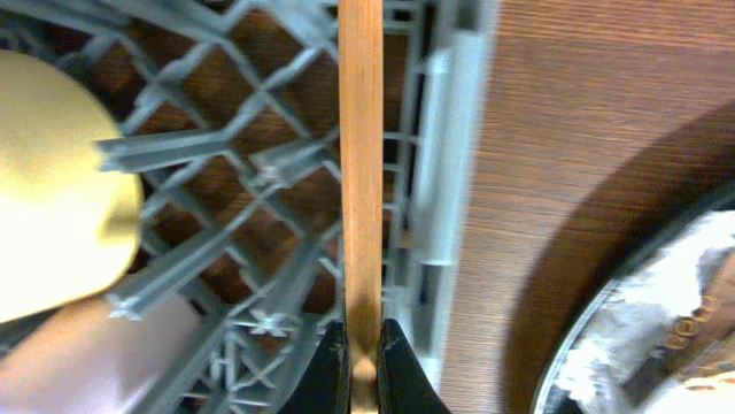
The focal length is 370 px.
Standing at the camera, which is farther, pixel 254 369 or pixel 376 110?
pixel 254 369

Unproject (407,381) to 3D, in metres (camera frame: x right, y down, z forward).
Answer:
(0.007, 0.030, 0.064)

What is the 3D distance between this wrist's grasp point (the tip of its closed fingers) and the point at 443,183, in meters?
0.048

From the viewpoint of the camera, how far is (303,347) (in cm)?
20.6

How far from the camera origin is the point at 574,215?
8.19 inches

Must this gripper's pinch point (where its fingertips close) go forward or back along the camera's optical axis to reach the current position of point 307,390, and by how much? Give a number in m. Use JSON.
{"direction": "back", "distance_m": 0.034}

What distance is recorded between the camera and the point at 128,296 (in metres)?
0.132

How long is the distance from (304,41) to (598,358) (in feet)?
0.773

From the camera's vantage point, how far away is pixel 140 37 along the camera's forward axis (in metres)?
0.193

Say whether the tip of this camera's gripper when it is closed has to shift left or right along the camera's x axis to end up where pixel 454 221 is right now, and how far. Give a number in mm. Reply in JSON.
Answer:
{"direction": "right", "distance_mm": 26}

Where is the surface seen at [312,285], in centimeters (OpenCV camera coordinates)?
(-3.4, 4.7, 22.6)

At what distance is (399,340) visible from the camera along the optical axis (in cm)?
8.0

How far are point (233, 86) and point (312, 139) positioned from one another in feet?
0.185

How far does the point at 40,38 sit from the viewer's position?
0.195 metres

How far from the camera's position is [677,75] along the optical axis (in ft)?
0.615

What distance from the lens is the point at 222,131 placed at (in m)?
0.186

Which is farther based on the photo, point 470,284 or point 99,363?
point 470,284

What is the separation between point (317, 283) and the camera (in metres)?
0.225

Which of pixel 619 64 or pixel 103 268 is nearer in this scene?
pixel 103 268

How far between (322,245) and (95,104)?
119mm

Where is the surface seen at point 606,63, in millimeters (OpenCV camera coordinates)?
(122, -73, 188)

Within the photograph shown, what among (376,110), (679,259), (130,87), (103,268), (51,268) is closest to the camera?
(376,110)

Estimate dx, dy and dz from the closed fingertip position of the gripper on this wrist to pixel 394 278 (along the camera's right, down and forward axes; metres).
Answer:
(0.013, 0.000, 0.082)

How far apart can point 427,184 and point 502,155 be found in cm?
9.5

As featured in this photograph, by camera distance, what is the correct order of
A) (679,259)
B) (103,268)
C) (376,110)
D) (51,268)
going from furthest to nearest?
(679,259) > (103,268) > (51,268) > (376,110)

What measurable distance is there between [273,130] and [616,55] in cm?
18.2

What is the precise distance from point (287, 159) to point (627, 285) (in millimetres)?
182
